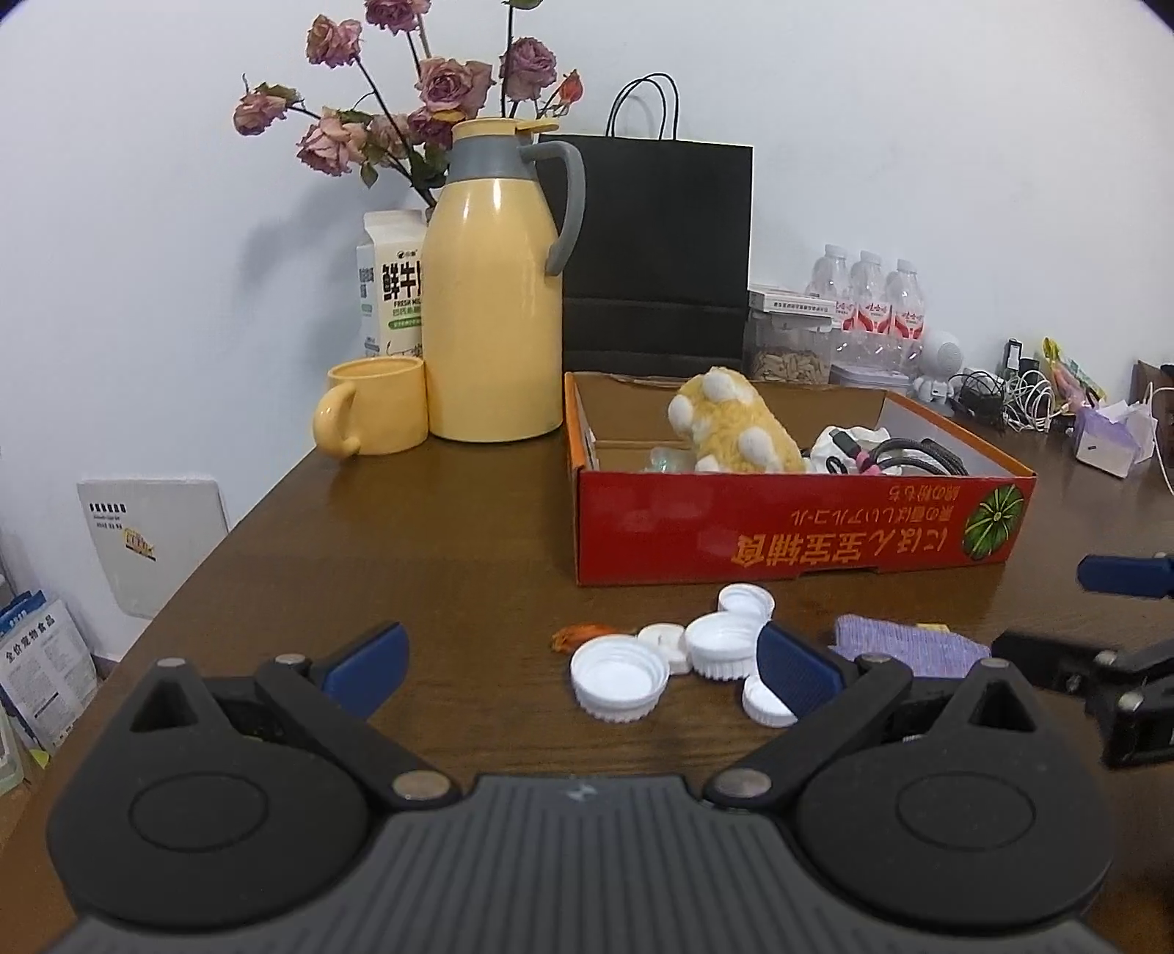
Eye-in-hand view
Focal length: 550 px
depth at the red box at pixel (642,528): 29 centimeters
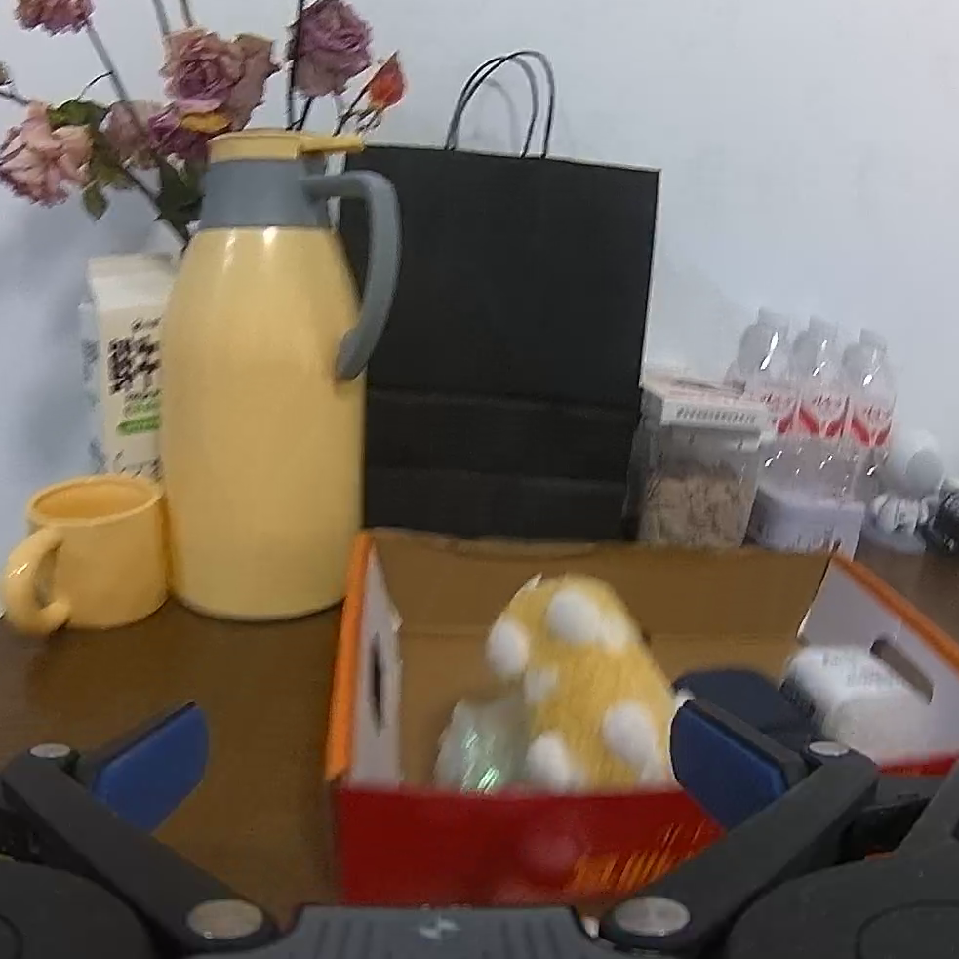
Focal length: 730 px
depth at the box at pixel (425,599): 46 centimeters
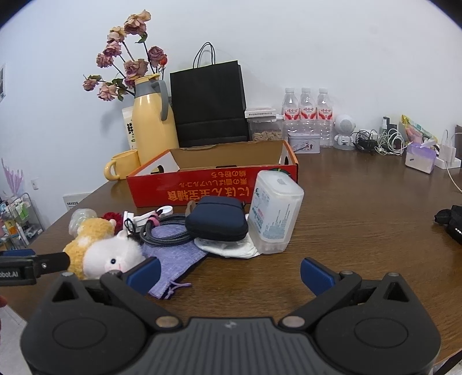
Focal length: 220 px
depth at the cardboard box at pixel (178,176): 37 centimeters
